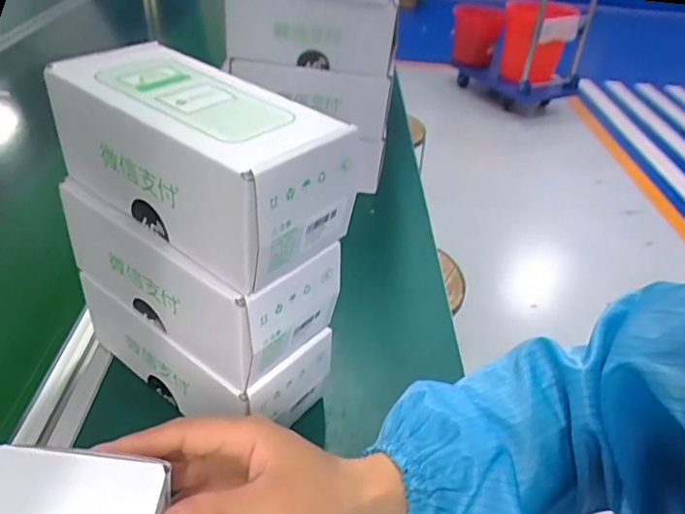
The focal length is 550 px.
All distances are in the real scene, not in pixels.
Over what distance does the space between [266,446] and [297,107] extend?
19.3cm

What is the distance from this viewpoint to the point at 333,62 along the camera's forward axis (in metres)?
0.790

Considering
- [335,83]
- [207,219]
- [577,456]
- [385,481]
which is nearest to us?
[207,219]

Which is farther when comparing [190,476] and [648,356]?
[190,476]

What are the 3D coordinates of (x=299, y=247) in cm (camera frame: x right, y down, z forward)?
(-2.5, -0.5, 31.3)

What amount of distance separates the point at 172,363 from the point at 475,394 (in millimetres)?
212

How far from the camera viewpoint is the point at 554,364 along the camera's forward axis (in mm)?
391

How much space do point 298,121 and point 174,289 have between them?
127 mm

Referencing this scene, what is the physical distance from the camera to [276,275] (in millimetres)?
308

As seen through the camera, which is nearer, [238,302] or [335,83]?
[238,302]

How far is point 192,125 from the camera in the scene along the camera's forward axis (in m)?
0.290

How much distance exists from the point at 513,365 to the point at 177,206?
0.259 metres

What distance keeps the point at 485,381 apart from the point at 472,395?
21mm

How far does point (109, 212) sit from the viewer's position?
0.354 meters

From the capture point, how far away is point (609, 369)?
1.011ft

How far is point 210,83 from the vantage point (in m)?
0.342

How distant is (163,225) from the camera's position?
326 mm

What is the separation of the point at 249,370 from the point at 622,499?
9.75 inches

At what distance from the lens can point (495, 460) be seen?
13.25 inches

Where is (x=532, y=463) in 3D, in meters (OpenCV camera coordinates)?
(0.121, 0.131, 0.349)

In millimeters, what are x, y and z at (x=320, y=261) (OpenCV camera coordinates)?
(-14, 3, 344)

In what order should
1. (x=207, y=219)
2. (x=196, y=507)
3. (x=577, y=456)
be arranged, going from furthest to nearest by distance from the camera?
1. (x=577, y=456)
2. (x=207, y=219)
3. (x=196, y=507)

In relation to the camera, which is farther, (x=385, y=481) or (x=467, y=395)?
(x=467, y=395)
